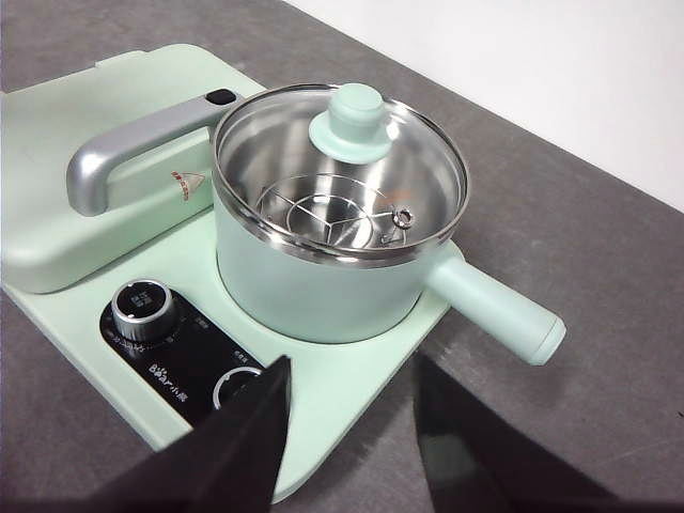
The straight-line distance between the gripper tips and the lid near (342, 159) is 0.17 m.
